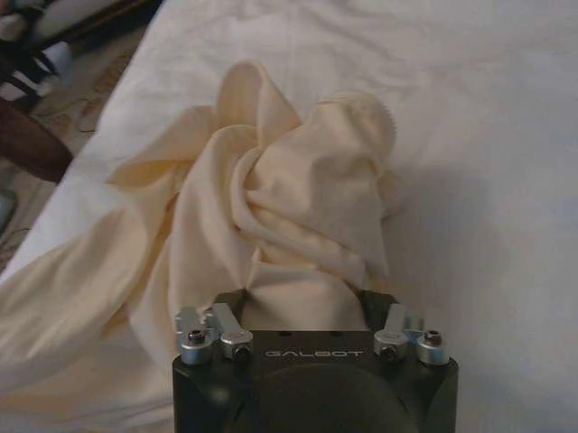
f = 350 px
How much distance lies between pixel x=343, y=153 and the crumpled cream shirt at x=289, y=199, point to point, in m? about 0.048 m
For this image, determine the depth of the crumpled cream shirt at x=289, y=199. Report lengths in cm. about 20.7 cm
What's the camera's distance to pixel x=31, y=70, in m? about 2.802 m
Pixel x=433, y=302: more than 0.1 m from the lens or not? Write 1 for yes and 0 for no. 1
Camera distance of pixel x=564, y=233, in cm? about 23.7 cm
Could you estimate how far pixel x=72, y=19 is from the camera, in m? about 2.730 m
